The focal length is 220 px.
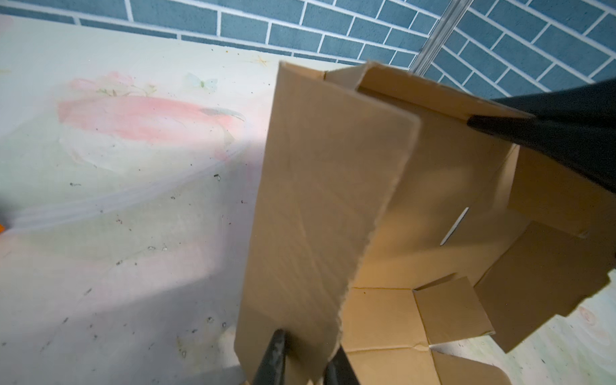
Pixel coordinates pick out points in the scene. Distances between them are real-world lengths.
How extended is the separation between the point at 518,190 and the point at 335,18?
48.1 centimetres

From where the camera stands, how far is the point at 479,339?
8.92 inches

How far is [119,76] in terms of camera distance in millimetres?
283

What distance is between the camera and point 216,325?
15.6cm

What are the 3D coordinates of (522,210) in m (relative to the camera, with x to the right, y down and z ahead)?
(0.159, 0.013, 0.172)

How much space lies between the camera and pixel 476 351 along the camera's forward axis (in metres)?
0.217

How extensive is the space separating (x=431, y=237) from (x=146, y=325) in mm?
221

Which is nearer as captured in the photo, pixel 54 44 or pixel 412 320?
pixel 412 320

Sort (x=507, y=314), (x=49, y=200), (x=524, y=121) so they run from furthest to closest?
1. (x=507, y=314)
2. (x=49, y=200)
3. (x=524, y=121)

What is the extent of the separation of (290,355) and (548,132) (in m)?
0.135

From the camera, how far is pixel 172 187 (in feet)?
0.701

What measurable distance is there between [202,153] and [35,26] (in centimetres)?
27.0

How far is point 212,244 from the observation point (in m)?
0.192

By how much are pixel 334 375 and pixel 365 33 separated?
648 mm

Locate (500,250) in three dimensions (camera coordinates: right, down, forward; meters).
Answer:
(0.179, 0.052, 0.212)

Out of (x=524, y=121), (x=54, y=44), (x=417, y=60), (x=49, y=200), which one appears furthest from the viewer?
(x=417, y=60)

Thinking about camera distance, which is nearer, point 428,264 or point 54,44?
point 428,264

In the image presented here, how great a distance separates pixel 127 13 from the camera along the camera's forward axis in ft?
1.122

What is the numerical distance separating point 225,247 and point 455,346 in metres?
0.237

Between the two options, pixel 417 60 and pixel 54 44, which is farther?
pixel 417 60

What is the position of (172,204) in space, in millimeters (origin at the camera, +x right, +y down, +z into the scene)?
(-124, 11, 202)

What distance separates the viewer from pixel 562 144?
9.4 cm

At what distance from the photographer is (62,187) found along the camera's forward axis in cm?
17.9
